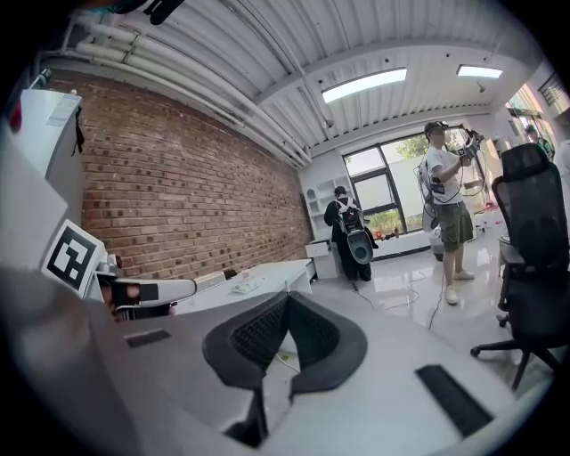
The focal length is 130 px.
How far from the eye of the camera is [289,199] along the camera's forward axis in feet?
8.164

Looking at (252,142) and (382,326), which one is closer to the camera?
(382,326)

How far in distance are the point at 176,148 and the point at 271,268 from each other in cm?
132.6

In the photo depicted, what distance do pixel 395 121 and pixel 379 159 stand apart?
0.972 metres

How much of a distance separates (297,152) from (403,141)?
2613mm

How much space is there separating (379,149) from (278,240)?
3182 millimetres

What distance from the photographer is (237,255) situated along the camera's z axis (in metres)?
1.229

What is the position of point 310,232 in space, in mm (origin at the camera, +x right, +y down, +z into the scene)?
(489, 126, 3095)

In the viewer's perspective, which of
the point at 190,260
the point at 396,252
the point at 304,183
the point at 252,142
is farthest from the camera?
the point at 304,183

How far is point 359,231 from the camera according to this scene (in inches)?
63.95

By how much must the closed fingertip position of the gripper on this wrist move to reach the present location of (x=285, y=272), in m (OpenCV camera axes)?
(-0.021, 0.265, 0.803)

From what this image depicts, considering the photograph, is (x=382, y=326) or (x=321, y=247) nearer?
(x=382, y=326)

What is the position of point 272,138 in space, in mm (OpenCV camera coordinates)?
(-257, -1381, 1876)

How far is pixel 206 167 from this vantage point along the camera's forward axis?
1091 mm

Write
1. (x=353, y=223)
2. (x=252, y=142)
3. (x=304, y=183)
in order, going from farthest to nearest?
1. (x=304, y=183)
2. (x=252, y=142)
3. (x=353, y=223)

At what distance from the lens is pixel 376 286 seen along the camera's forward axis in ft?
5.284

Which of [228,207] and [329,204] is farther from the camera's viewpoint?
[329,204]

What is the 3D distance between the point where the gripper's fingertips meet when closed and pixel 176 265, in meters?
1.017

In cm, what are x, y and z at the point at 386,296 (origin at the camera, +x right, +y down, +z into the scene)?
(117.1, 83.6, 129.9)

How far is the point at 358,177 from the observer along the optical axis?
2.914 meters

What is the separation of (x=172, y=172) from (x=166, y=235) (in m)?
0.496

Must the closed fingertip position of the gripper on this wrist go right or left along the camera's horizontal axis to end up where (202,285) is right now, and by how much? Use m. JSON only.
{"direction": "left", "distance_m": 0.559}

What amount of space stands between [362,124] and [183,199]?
3486 millimetres

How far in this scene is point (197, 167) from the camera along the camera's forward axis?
1.011 metres

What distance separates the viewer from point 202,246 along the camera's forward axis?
94.9 centimetres

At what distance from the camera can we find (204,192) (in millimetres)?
1046

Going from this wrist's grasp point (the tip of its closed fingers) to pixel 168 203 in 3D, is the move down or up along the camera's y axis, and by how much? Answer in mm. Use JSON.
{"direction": "up", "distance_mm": 219}
